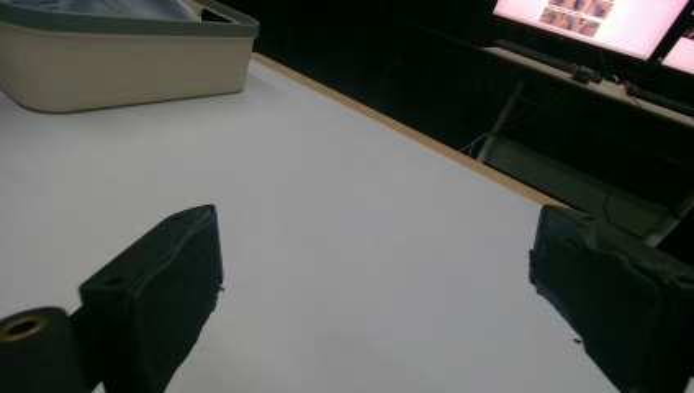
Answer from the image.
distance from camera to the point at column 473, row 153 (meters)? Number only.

1.805

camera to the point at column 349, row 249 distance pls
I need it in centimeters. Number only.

27.4

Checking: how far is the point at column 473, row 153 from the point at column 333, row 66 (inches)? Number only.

32.3

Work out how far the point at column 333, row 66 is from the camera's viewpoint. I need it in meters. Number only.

1.640

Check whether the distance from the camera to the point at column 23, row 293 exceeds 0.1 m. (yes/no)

Yes

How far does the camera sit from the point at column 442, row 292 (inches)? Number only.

10.3

